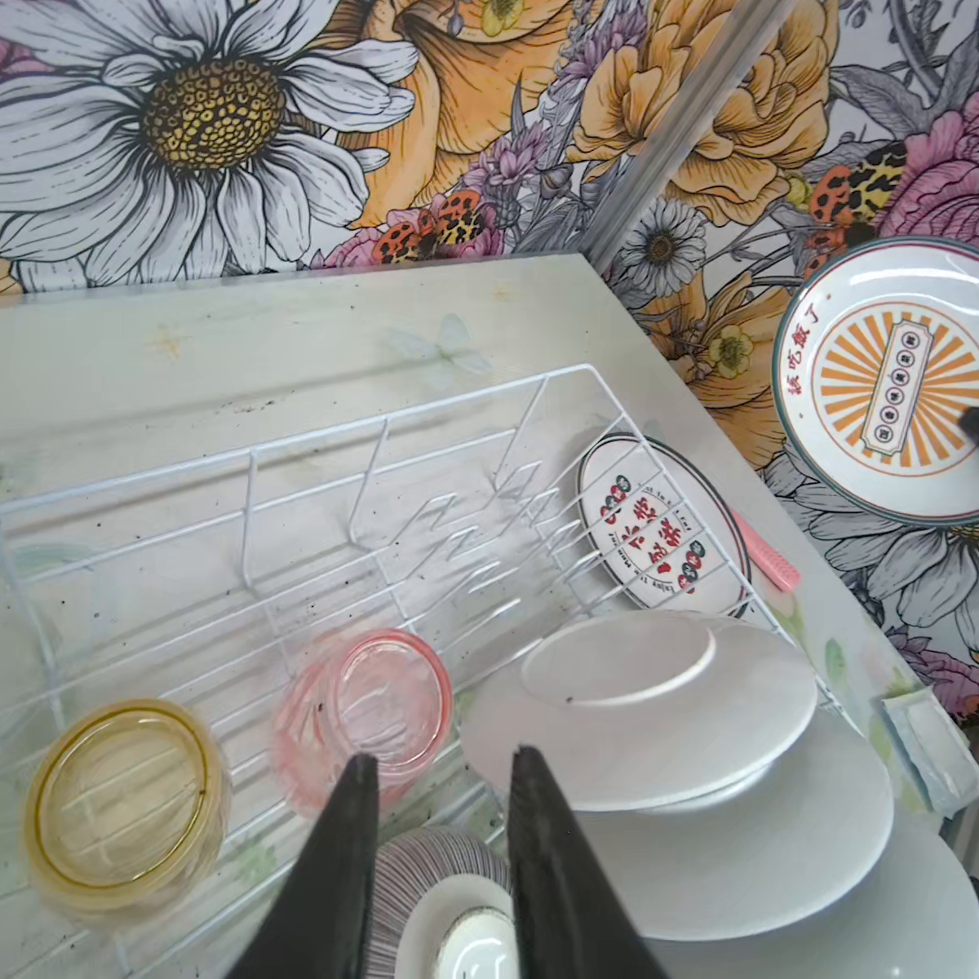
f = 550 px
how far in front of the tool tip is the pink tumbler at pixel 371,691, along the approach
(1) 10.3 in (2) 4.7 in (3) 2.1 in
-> 2
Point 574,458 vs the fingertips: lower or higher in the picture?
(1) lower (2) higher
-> 2
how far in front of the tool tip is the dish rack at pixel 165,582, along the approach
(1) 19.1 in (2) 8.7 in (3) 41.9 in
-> 2
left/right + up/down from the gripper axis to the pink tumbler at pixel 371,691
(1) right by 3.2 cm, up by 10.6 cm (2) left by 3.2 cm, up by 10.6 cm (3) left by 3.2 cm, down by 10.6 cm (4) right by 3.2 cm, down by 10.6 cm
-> 3
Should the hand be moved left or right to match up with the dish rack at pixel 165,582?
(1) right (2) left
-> 2
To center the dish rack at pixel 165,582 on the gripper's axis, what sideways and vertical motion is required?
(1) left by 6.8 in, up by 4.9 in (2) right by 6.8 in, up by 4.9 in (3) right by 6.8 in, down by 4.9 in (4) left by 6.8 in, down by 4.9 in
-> 4
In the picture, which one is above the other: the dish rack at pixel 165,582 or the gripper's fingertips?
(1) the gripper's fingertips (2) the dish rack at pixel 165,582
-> 2
